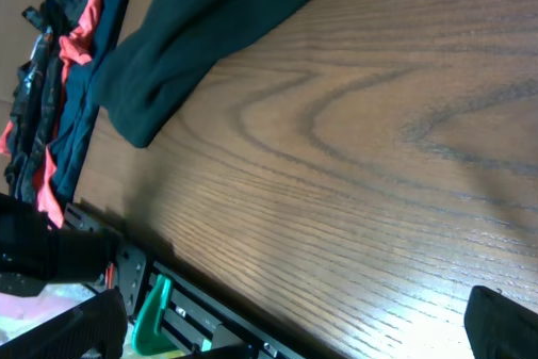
Operator: In the wrist view, how should the gripper be shifted to sit in line with the dark garment near column 195, row 30?
Options: left 4.3 inches / up 2.9 inches | right 4.3 inches / up 2.9 inches | right 4.3 inches / down 2.9 inches | left 4.3 inches / down 2.9 inches
Robot: left 4.3 inches / up 2.9 inches
Operator: how far forward must the claw go to be level with the dark garment near column 195, row 30
Options: 13.3 inches | 25.1 inches
Robot: 13.3 inches
